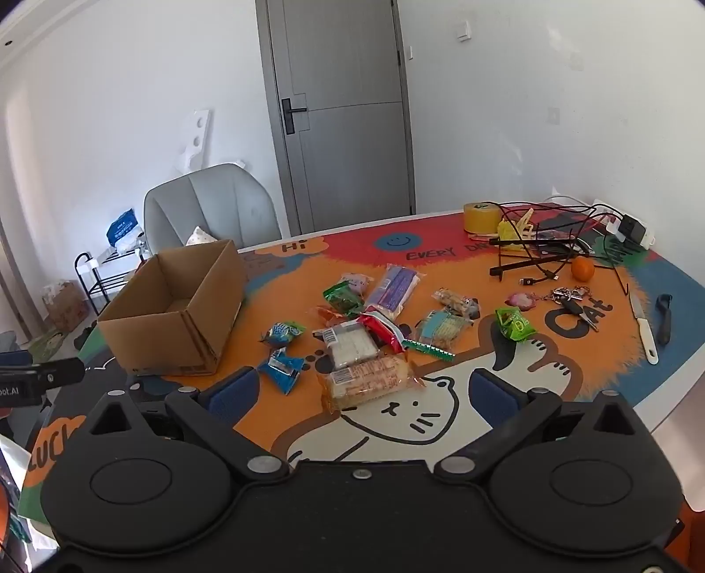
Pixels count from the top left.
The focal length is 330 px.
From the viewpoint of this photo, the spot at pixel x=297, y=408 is 0.32m away.
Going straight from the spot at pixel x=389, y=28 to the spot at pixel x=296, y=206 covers 1.34m.
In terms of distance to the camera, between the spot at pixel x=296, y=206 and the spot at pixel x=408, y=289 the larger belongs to the spot at pixel x=296, y=206.
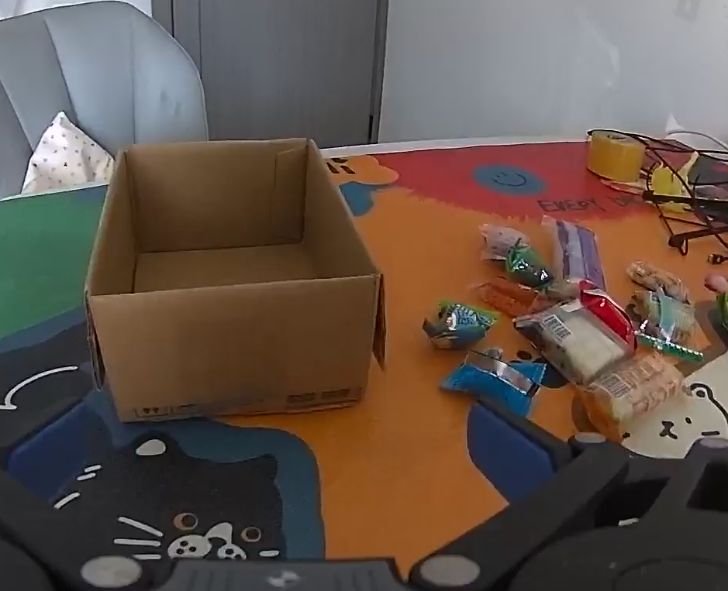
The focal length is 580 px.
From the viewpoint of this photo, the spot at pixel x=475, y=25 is 1.54m away.
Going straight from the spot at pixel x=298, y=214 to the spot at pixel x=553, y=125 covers 1.08m.
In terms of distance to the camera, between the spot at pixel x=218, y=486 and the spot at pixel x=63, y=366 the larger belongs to the spot at pixel x=63, y=366.
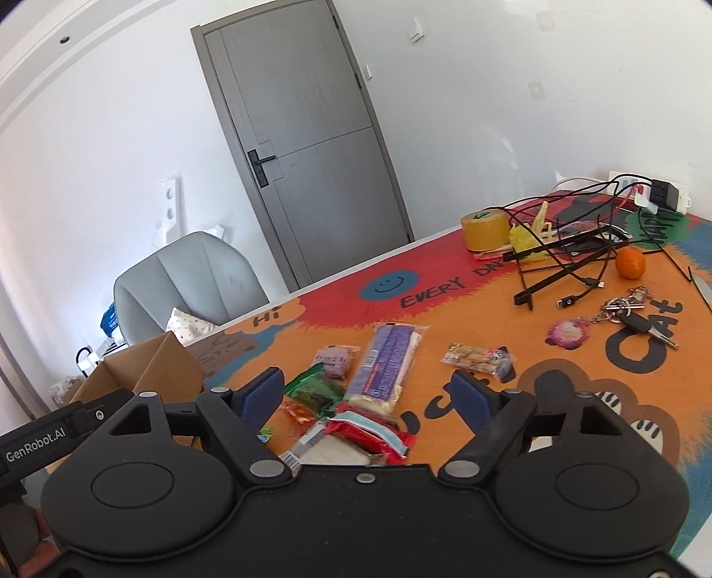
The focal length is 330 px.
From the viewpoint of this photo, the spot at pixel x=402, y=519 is 0.04m away.
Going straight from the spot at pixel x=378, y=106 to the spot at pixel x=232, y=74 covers 0.88m.
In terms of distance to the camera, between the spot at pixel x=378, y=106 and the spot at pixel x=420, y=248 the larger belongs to the spot at pixel x=378, y=106.
